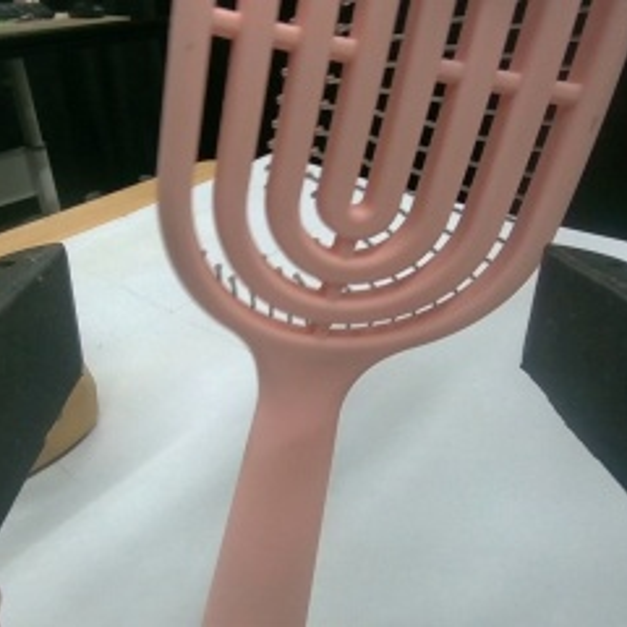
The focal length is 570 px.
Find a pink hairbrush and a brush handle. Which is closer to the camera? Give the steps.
Pink hairbrush: pixel (487, 74), depth ~ 9.1 cm
Brush handle: pixel (273, 534), depth ~ 12.2 cm
Comparison: 9.1 < 12.2
Closer: pink hairbrush
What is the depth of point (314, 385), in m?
0.116
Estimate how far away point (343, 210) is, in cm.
9.9
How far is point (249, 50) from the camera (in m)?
0.085
